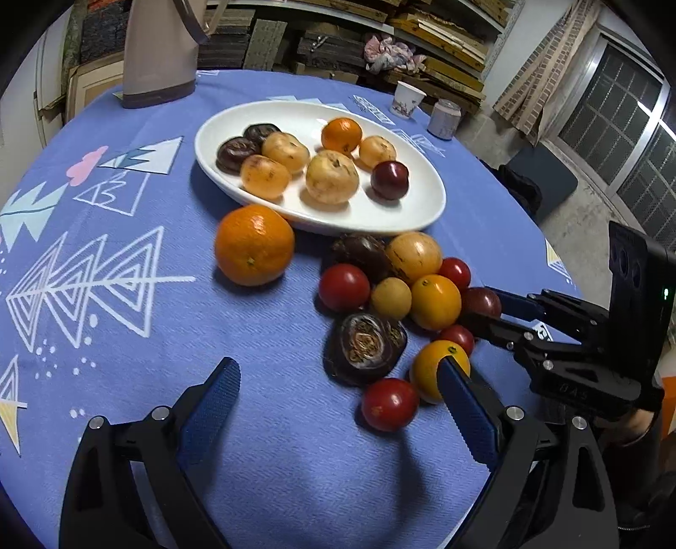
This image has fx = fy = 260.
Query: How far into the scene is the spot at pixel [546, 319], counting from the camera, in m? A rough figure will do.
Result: 0.17 m
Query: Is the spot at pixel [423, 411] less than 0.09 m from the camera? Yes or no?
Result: No
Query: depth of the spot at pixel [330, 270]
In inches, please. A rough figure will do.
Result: 6 in
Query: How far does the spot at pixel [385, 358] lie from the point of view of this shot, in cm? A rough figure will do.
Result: 14 cm
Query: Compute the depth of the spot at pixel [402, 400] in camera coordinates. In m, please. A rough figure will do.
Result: 0.12 m
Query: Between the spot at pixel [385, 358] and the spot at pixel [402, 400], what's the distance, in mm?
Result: 26 mm
